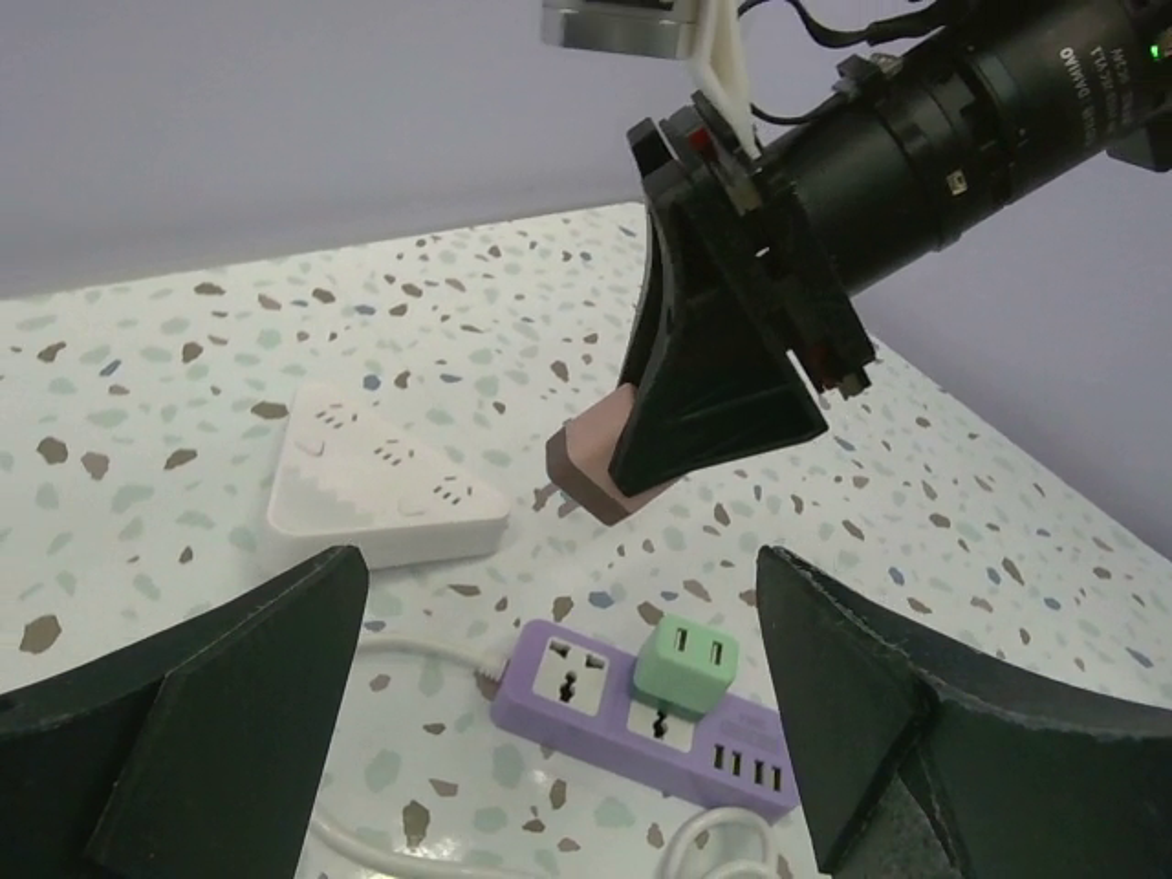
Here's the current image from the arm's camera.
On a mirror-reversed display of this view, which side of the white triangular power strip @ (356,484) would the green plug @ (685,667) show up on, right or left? Left.
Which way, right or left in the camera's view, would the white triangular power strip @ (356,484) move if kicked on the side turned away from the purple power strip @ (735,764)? Right.
